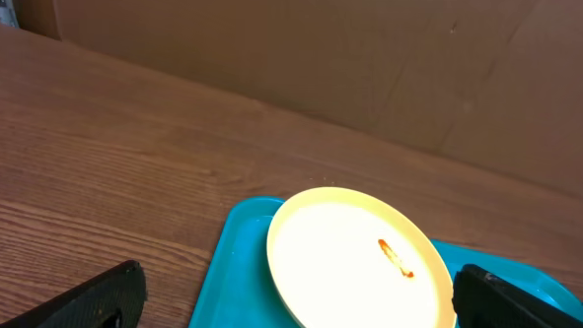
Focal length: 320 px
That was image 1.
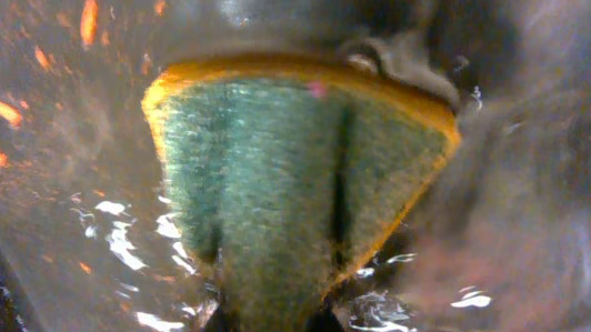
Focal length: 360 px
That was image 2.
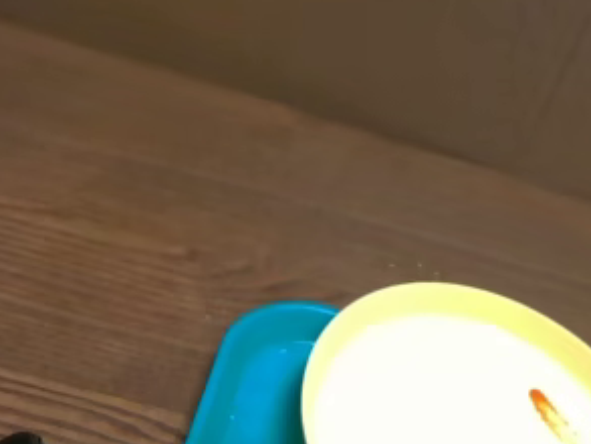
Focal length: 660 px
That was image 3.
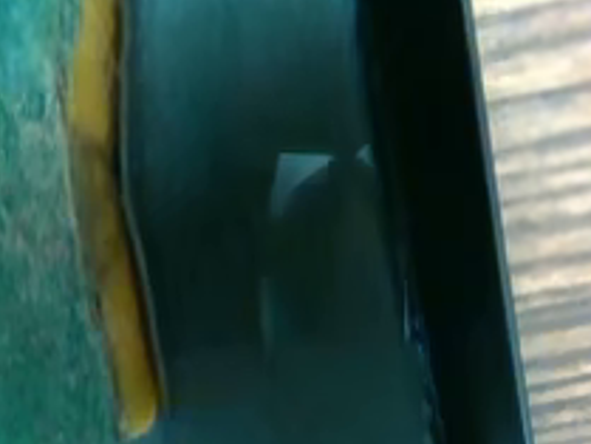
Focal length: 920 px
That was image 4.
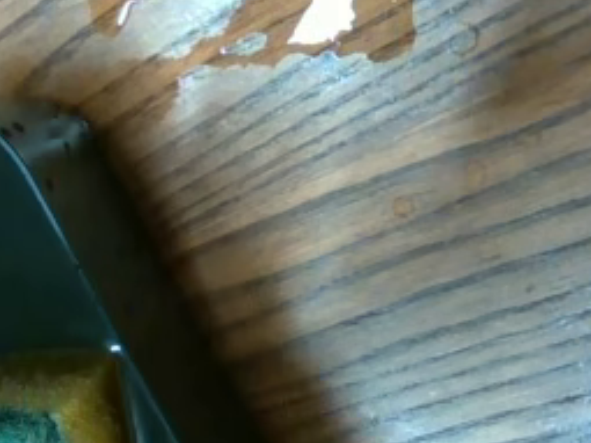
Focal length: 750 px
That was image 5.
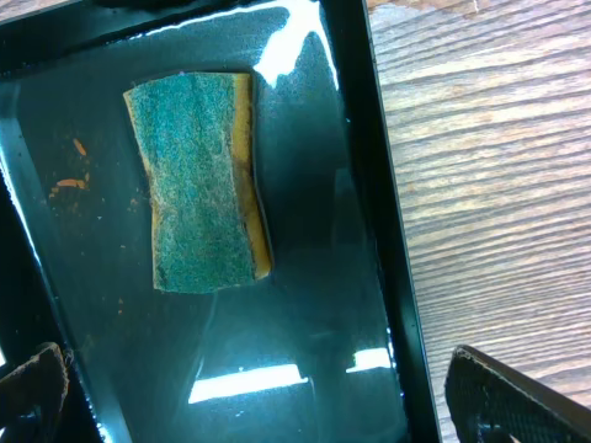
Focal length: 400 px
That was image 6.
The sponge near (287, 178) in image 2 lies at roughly 2.9in from the camera.
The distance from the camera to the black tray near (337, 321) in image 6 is 8.4in.
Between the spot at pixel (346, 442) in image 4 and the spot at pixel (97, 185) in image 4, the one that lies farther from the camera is the spot at pixel (346, 442) in image 4.
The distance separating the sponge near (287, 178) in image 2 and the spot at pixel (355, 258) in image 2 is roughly 1.0in.
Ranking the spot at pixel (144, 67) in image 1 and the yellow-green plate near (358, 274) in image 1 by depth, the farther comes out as the spot at pixel (144, 67) in image 1.
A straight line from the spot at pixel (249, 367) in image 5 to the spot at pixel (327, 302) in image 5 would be 1.0in long.
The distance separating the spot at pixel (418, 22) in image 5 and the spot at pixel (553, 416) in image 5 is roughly 3.5in.
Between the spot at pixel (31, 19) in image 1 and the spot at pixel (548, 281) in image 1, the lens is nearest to the spot at pixel (548, 281) in image 1.
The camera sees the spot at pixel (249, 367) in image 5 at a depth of 7.0in.
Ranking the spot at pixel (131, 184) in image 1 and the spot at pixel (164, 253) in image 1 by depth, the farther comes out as the spot at pixel (131, 184) in image 1.
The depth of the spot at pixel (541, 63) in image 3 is 22.1in.
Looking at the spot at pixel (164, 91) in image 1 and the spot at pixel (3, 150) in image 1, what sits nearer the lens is the spot at pixel (3, 150) in image 1.
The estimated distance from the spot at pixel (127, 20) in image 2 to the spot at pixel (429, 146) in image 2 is 2.8in.
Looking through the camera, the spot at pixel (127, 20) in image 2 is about 3.0in away.
